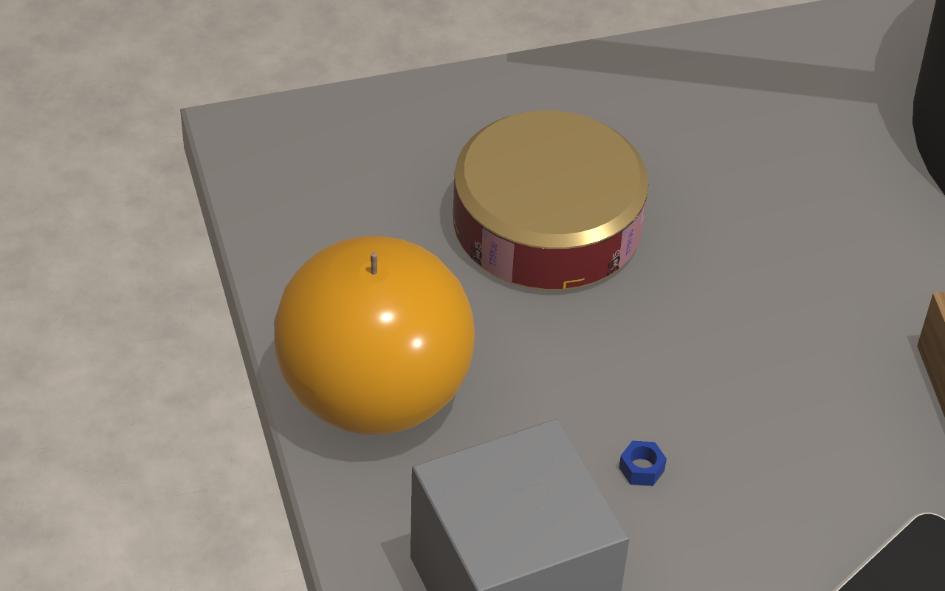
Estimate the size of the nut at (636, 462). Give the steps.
Real span: about 1.8 cm
Opposite edges: (620, 461), (665, 465)
Span in the image = sqrt((665 - 620)^2 + (465 - 461)^2) = 45 px
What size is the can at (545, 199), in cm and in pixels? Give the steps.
Real span: about 8.3 cm
Opposite edges: (454, 188), (644, 212)
Span in the image = sqrt((644 - 454)^2 + (212 - 188)^2) = 192 px
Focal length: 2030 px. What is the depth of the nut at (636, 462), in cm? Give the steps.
Distance = focal length * real span / span in the image = 2030 * 1.8 / 45 = 81.2 cm
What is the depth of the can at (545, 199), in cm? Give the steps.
Distance = focal length * real span / span in the image = 2030 * 8.3 / 192 = 87.8 cm
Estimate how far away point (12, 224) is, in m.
2.18
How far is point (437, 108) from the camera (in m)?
0.96
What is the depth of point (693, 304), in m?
0.88
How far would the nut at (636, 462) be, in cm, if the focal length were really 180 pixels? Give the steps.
Distance = focal length * real span / span in the image = 180 * 1.8 / 45 = 7.2 cm
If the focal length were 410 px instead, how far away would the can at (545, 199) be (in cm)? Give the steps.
Distance = focal length * real span / span in the image = 410 * 8.3 / 192 = 17.7 cm
